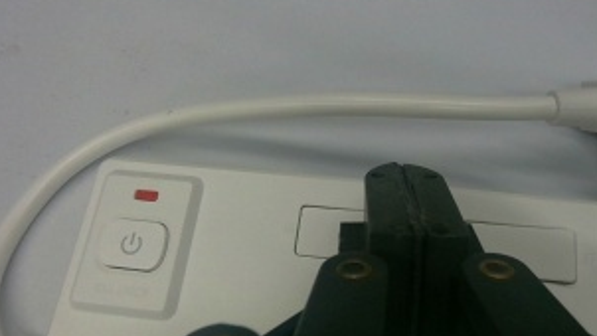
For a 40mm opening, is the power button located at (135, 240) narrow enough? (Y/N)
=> Y
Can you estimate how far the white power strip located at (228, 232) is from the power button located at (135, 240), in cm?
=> Around 2.5cm
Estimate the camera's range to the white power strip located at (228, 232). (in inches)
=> Around 4.6in
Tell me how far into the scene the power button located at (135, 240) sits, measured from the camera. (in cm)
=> Around 11.6cm
